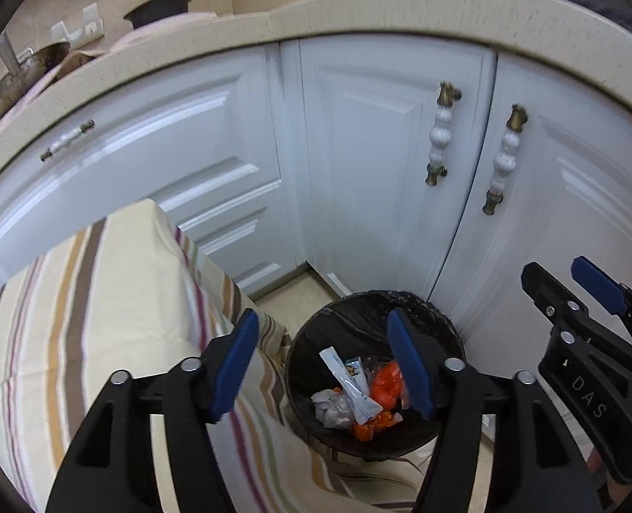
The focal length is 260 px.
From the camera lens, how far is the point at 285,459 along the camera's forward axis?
0.591 feet

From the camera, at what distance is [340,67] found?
0.307 meters

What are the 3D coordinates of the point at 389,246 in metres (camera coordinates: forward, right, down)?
(0.430, 0.125, -0.017)

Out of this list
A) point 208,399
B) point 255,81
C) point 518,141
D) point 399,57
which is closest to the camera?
point 208,399

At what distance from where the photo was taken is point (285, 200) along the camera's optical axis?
2.076 ft

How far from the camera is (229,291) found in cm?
41.0

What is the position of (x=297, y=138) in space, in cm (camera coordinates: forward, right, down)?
(50.7, -4.1, -24.7)

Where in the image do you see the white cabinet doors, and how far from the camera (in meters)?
[366,166], 0.380 meters

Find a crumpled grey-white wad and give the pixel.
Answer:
[332, 409]

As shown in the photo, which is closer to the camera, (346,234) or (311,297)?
(346,234)

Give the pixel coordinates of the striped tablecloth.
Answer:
(92, 314)

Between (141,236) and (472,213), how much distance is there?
1.195 ft

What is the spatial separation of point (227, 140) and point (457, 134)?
1.337 feet

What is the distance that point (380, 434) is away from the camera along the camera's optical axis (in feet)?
1.101

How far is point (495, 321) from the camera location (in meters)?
0.296

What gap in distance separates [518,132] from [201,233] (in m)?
0.584

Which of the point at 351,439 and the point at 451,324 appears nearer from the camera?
the point at 351,439

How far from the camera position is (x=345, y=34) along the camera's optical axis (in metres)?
0.258

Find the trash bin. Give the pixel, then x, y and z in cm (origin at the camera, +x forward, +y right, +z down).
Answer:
(374,373), at (38.3, 9.3, 19.0)

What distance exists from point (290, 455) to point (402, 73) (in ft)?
1.383

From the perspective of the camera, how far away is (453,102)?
204mm
